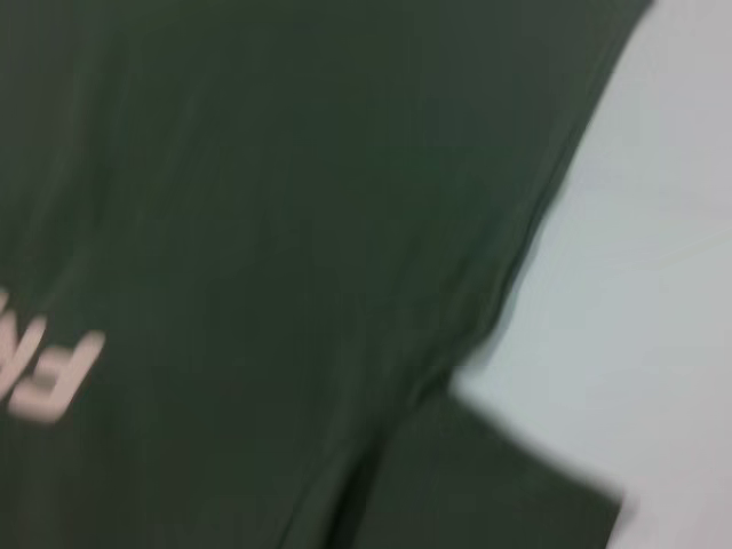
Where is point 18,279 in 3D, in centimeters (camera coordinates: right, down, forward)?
(-20.8, 0.2, 41.2)

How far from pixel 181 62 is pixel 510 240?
0.310 m

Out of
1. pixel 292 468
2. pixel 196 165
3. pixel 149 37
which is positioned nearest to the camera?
pixel 292 468

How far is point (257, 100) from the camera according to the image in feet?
1.703

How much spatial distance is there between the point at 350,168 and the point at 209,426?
0.200m

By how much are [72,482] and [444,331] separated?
19.7 centimetres

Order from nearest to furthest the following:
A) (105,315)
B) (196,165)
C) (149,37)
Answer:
(105,315) → (196,165) → (149,37)

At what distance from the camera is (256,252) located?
41.6cm

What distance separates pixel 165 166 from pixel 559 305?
0.277 meters

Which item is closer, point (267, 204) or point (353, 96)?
point (267, 204)

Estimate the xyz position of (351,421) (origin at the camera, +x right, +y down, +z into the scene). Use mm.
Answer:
(-10, 71, 339)

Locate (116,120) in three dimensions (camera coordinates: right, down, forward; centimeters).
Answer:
(-18.8, -11.4, 51.1)

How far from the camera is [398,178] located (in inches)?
17.91

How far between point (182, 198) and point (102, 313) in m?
0.098

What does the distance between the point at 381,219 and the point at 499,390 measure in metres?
0.138

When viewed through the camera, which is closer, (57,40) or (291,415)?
(291,415)

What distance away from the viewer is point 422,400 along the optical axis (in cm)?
34.4

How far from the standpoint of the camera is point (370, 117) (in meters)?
0.498

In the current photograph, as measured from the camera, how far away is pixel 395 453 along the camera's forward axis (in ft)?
1.075

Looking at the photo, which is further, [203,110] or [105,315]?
[203,110]

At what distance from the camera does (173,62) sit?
557 millimetres

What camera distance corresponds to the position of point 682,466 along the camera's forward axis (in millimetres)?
318

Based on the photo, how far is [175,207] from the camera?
0.445 m
